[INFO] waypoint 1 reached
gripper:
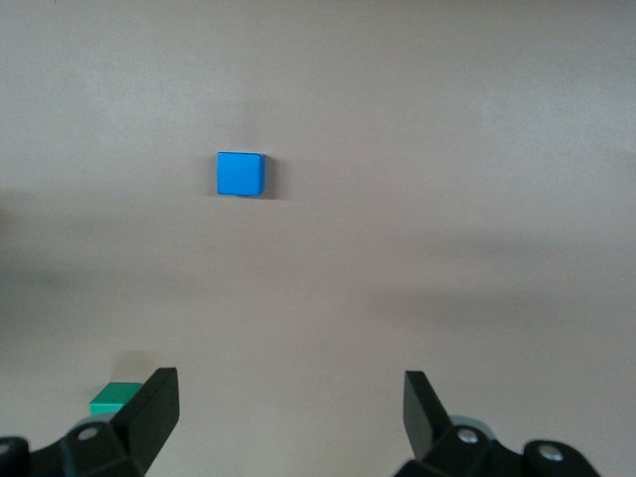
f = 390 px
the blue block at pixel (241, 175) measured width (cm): 5.4
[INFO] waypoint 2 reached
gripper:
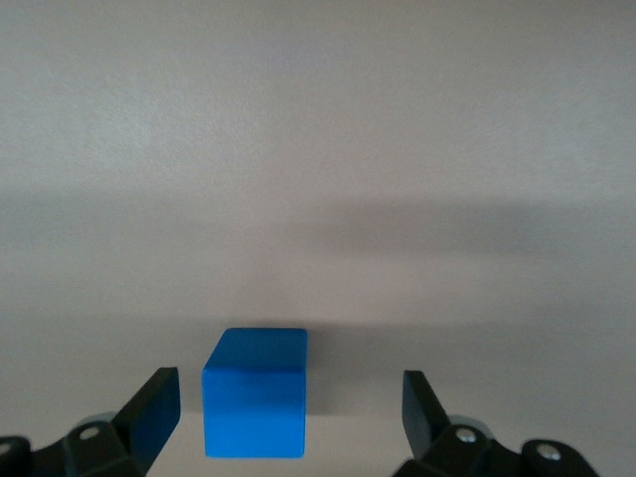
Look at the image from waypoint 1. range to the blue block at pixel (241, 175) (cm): 44.0
